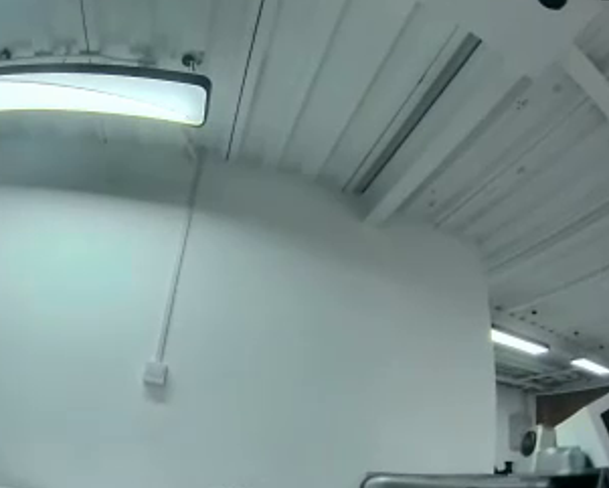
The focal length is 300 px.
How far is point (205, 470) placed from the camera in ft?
2.939

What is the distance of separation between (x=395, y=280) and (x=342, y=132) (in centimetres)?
80.5

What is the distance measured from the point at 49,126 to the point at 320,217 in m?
1.622

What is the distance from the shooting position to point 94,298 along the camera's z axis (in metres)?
1.090

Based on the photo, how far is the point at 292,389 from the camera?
1.190m

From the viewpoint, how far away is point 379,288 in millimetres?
1626

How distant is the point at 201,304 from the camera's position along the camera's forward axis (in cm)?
124.3

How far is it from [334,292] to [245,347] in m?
0.527

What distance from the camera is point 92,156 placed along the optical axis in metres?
1.466

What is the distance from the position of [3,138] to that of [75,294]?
1269 mm

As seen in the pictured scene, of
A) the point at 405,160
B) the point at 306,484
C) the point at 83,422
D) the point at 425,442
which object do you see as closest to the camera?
the point at 83,422

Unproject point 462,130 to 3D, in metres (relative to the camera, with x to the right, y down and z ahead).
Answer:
(0.670, -0.500, 1.329)

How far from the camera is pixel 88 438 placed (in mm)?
794

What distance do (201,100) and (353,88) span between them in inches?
27.90

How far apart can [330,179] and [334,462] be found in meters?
1.498

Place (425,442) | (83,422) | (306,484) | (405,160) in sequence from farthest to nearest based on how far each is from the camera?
(405,160) > (425,442) > (306,484) > (83,422)

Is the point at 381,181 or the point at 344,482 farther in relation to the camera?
the point at 381,181

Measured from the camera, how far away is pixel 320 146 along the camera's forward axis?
5.561ft

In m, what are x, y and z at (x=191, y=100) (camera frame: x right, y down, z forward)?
(-0.372, -0.531, 1.057)

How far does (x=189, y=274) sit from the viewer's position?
4.252ft

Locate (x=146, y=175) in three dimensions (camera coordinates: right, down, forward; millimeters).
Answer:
(-793, -398, 1504)

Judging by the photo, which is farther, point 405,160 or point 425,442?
point 405,160

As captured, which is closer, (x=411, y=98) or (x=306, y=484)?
(x=306, y=484)
